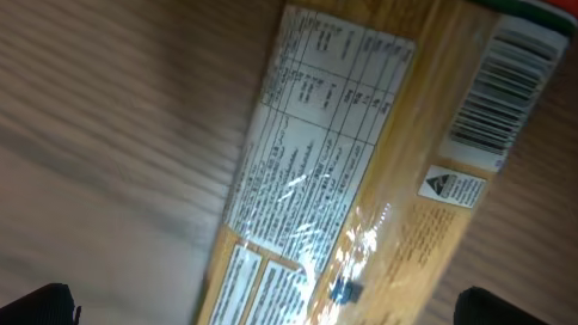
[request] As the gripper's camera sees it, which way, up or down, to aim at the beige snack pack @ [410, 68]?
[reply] Head up to aim at the beige snack pack.
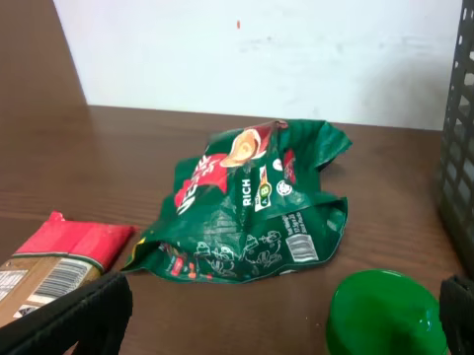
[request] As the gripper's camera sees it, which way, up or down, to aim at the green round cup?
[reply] Head down to aim at the green round cup.
